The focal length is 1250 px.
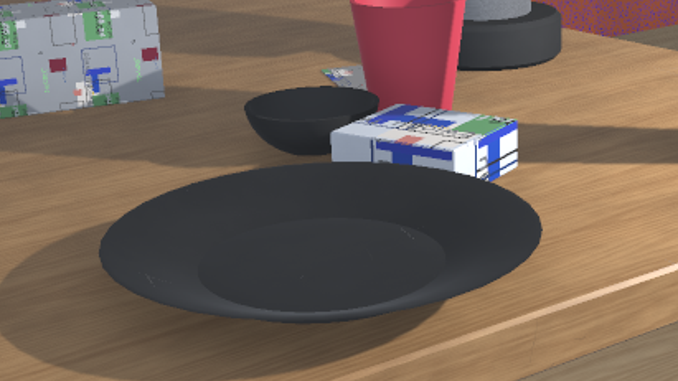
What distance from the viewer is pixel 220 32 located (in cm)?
114.4

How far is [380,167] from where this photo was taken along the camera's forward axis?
672 mm

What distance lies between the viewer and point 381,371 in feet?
1.621

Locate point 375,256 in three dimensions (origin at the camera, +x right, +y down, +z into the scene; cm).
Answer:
(1.7, 3.1, 59.2)

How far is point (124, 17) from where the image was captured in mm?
893

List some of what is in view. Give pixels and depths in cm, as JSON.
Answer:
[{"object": "box", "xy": [17, 60], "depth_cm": 87.8}, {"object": "bowl", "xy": [307, 108], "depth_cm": 80.8}, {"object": "plate", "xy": [320, 241], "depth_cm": 61.4}]

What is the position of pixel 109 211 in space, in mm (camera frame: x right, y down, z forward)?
(-126, 12, 684)

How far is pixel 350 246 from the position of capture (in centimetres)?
60.6

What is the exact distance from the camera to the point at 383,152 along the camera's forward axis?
0.689 metres

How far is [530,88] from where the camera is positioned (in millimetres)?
893

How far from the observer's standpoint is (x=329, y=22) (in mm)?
1161
